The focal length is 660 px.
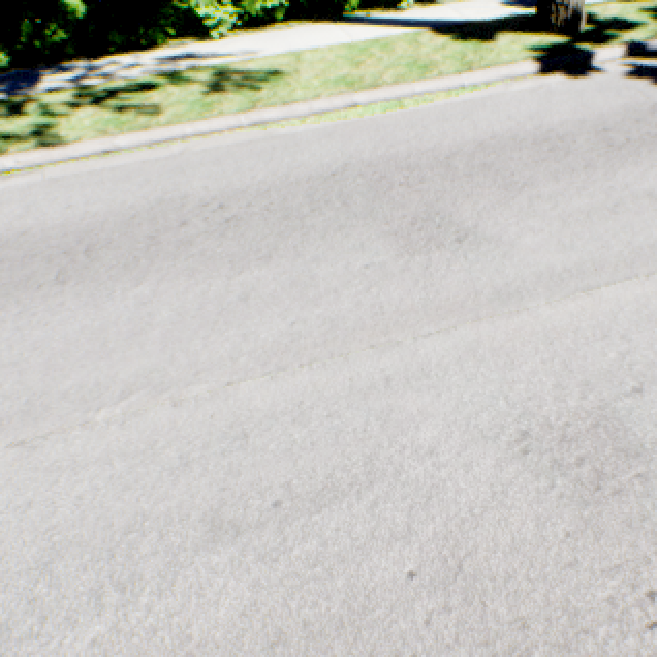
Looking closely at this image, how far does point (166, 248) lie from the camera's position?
6077mm

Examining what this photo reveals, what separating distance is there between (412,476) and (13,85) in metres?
8.58

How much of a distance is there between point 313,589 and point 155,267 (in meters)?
3.47

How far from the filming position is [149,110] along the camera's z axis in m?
8.55

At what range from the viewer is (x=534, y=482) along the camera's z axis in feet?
11.3

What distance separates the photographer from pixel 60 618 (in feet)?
10.7

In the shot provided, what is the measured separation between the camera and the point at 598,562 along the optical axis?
117 inches

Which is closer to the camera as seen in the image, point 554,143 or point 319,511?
point 319,511

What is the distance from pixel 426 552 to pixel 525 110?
5.93 metres

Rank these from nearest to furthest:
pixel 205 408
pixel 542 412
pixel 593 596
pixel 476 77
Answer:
pixel 593 596 → pixel 542 412 → pixel 205 408 → pixel 476 77

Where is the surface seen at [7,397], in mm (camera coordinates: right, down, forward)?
(-2084, 503, 4726)

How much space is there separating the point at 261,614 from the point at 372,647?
58 cm

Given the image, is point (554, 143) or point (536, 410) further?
point (554, 143)

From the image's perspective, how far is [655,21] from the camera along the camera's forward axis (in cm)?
926

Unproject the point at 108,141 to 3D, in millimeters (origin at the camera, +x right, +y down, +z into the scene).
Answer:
(-2276, -1923, 7910)

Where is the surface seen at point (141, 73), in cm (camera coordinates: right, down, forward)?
(-234, -324, 974)

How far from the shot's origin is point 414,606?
9.76 ft

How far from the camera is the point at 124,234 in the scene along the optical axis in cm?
639

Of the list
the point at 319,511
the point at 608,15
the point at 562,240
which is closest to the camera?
the point at 319,511

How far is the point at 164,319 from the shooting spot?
5.22m

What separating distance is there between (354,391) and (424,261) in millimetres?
1580

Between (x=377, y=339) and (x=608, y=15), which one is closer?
(x=377, y=339)

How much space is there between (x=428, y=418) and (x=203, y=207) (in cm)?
357
